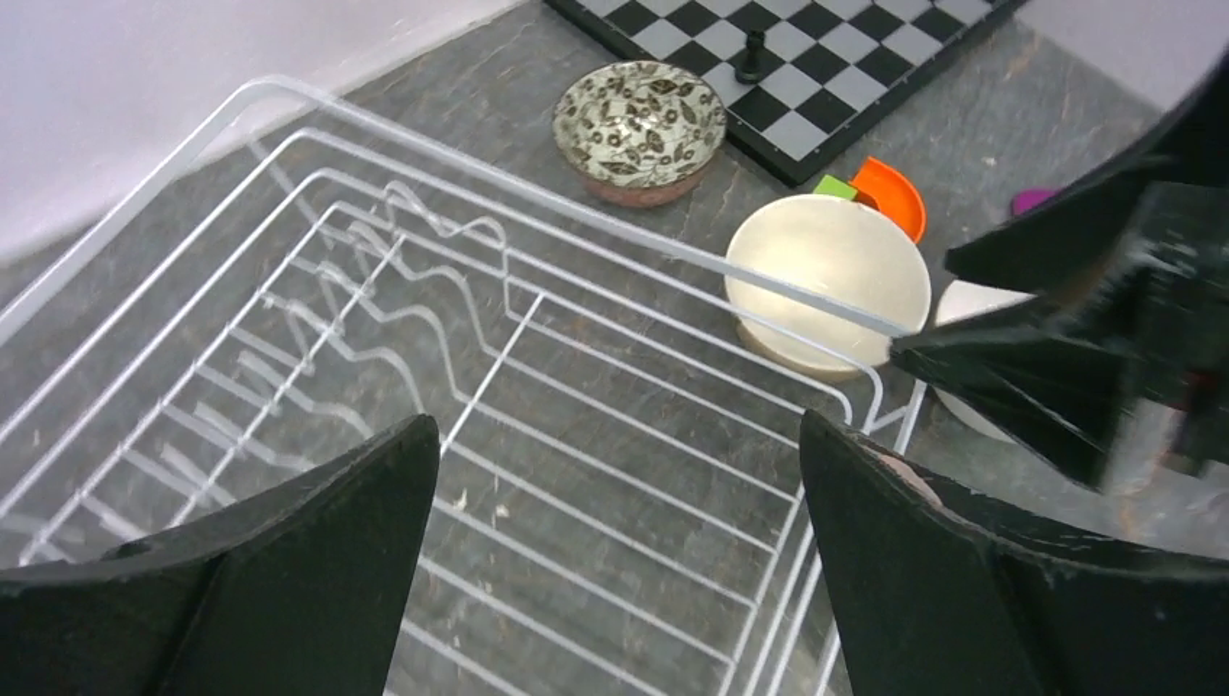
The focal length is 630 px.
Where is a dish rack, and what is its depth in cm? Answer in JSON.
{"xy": [386, 283], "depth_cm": 43.5}
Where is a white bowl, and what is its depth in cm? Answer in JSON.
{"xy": [821, 242], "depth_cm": 39.7}
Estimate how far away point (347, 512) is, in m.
0.099
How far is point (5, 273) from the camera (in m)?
0.445
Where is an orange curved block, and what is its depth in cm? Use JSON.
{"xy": [889, 195], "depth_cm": 44.3}
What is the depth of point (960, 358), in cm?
20.7
